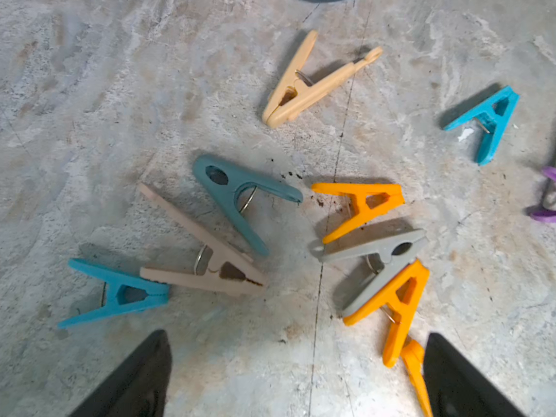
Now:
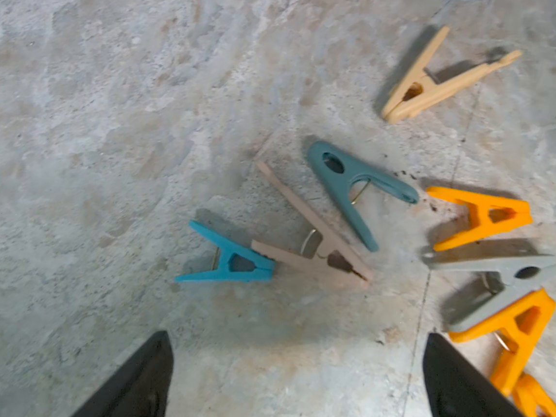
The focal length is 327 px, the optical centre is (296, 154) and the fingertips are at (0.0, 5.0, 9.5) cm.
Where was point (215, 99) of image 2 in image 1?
[89, 125]
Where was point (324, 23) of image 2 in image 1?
[200, 34]
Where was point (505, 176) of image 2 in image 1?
[380, 163]
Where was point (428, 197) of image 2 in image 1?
[314, 194]
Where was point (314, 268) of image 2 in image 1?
[208, 283]
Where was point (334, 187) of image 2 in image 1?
[220, 200]
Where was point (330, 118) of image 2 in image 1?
[215, 130]
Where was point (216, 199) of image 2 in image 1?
[101, 230]
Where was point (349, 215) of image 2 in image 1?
[237, 224]
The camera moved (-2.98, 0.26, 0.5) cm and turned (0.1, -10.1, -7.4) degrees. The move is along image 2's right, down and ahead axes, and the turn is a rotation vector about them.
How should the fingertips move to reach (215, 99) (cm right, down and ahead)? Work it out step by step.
In image 1: (89, 125)
Lens distortion: small
With the camera's turn undone = (89, 125) rotated by (-0.1, 10.1, 7.4) degrees = (167, 107)
Parallax in x = 167 - 215 = -48 px
Pixels from centre = 167 - 296 = -129 px
Depth = (focal length × move right - pixels from centre × move ahead) / parallax = (327 × (-2.98) - (-129) × 0.5) / (-48) = (-974.46 - (-64.5)) / (-48) = -909.96 / (-48) = 19.0 cm
Right of the camera ≈ -4.8 cm
Down from the camera ≈ -3.0 cm
From the fingertips = (right, down, depth) - fingertips = (-4.8, -3.0, 19.0) - (0.0, 5.0, 9.5) = (-4.8, -8.0, 9.5) cm
Would closing now pinch that exact spot? no
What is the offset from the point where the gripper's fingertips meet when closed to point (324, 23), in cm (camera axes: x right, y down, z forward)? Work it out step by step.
In image 1: (200, 34)
Lens distortion: small
With the camera's turn undone = (200, 34) rotated by (-0.1, 10.1, 7.4) degrees = (275, 31)
Parallax in x = 275 - 324 = -49 px
Pixels from centre = 275 - 296 = -21 px
Depth = (focal length × move right - pixels from centre × move ahead) / parallax = (327 × (-2.98) - (-21) × 0.5) / (-49) = (-974.46 - (-10.5)) / (-49) = -963.96 / (-49) = 19.7 cm
Right of the camera ≈ 1.7 cm
Down from the camera ≈ -7.4 cm
From the fingertips = (right, down, depth) - fingertips = (1.7, -7.4, 19.7) - (0.0, 5.0, 9.5) = (1.7, -12.4, 10.2) cm
Would closing now pinch that exact spot? no
